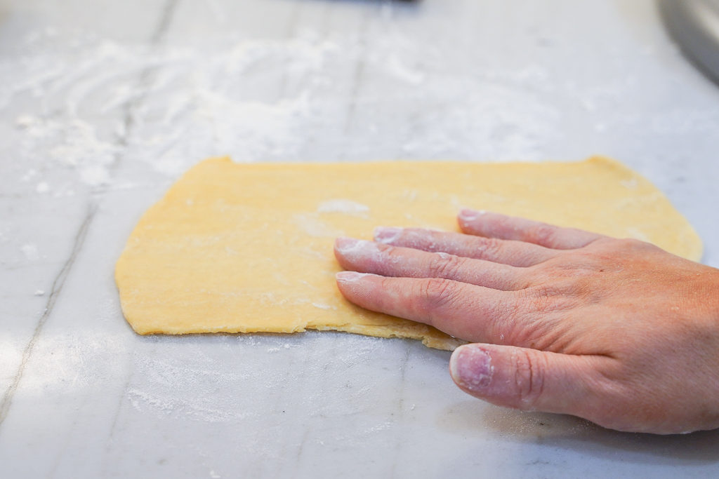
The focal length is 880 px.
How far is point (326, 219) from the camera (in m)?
0.34
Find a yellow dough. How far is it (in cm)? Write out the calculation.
Position in the image: (301, 213)
Edge pixels: (116, 273), (659, 191)
Span in the image = √((659 − 116)² + (273 − 191)²) = 549 px
Physical span ≈ 21.5 cm
Depth = focal length × physical span ÷ span in the image = 880 × 21.5 ÷ 549 = 34.5 cm
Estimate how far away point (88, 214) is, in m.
0.35
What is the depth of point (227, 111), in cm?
40.9
